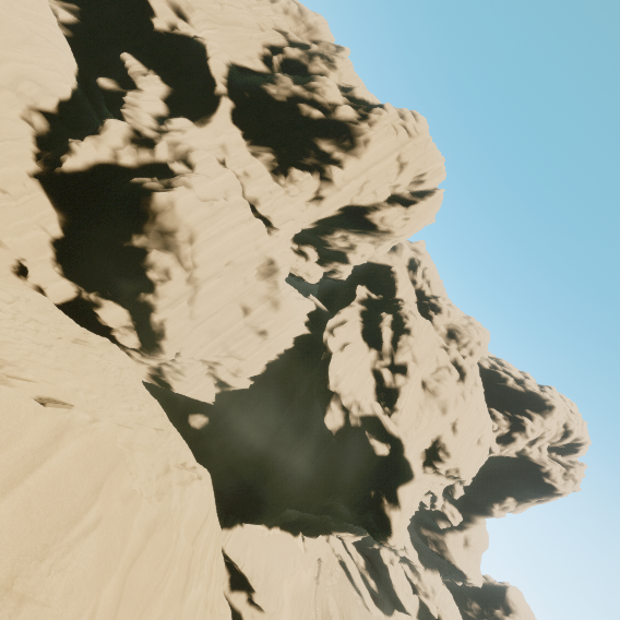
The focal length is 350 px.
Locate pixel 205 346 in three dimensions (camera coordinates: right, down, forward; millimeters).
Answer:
(-8993, 3219, 30596)

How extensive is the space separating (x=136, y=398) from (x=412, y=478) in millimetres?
23758

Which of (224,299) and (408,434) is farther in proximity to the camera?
(408,434)

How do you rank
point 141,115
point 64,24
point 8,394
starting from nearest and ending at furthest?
point 8,394, point 141,115, point 64,24

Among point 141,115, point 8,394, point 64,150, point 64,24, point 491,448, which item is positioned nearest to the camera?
point 8,394

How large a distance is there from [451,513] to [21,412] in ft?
249

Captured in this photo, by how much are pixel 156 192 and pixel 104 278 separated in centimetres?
800

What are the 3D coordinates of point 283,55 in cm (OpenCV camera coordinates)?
(-280, -2747, 3907)

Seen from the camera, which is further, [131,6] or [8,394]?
[131,6]

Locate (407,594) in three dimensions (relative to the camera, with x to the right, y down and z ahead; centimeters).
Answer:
(1617, 4693, 5512)

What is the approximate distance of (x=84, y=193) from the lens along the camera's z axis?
2569cm

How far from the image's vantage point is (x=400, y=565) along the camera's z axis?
191 feet

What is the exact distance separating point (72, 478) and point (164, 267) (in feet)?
77.0

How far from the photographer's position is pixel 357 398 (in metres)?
33.8

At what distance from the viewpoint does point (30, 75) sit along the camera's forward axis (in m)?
25.3

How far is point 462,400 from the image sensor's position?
132 ft

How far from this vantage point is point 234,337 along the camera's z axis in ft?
103

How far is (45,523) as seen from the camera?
422 cm

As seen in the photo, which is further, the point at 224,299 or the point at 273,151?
the point at 273,151

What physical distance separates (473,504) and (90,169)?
77723mm

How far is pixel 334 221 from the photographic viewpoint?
3937cm

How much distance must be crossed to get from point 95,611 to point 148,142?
1147 inches

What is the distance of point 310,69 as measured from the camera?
1508 inches
